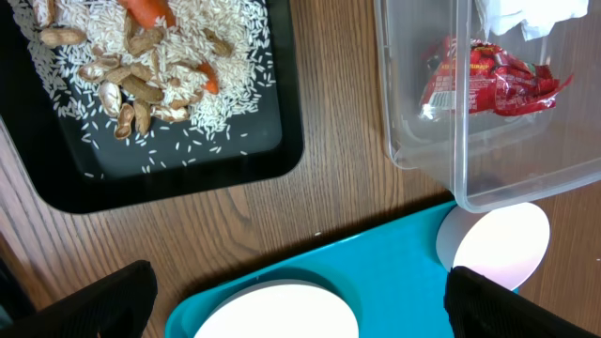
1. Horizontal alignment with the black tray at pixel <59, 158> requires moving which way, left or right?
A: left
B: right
A
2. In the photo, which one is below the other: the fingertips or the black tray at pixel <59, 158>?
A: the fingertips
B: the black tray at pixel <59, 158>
A
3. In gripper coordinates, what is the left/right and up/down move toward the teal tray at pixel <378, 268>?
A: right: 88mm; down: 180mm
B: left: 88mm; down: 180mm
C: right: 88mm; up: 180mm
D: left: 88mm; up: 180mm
A
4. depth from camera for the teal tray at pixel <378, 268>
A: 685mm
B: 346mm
B
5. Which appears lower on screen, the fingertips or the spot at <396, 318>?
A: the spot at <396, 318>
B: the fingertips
A
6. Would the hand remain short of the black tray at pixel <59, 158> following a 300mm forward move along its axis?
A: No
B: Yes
A
